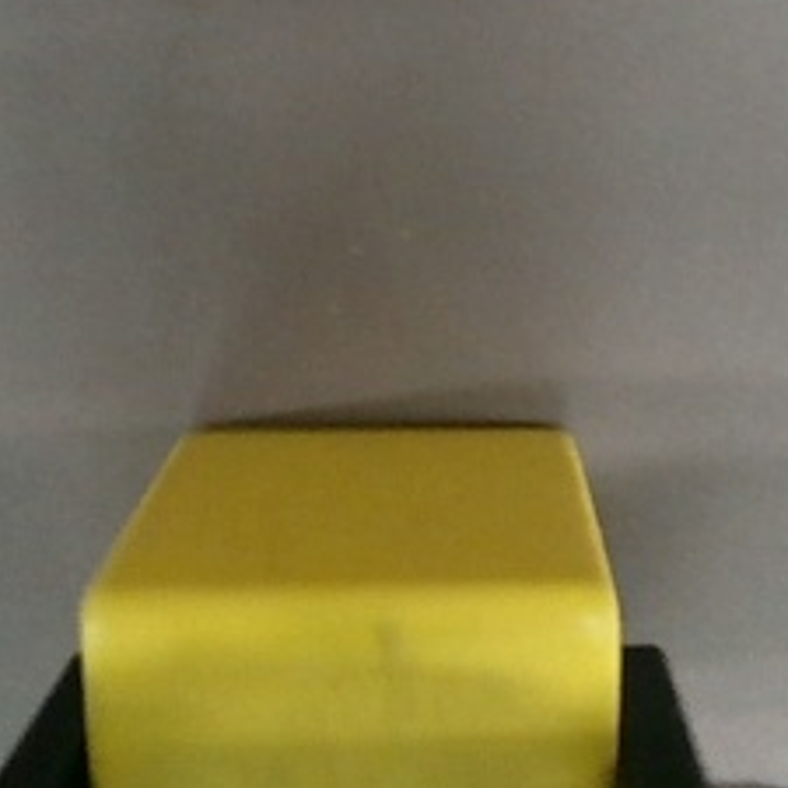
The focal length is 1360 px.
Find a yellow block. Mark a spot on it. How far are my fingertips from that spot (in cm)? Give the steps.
Where the fingertips would meet: at (368, 712), depth ~ 16.4 cm
Yellow block: at (351, 632), depth ~ 12.0 cm
Ahead = object depth - fingertip depth = 12.0 - 16.4 = -4.4 cm
Right of the fingertips ~ 0.1 cm
Down from the fingertips ~ -2.3 cm
Distance = sqrt(ahead**2 + right**2 + down**2) = sqrt((-4.4)**2 + 0.1**2 + (-2.3)**2) = 5.0 cm
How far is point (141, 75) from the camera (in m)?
0.149
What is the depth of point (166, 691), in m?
0.121
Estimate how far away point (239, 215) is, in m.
0.156
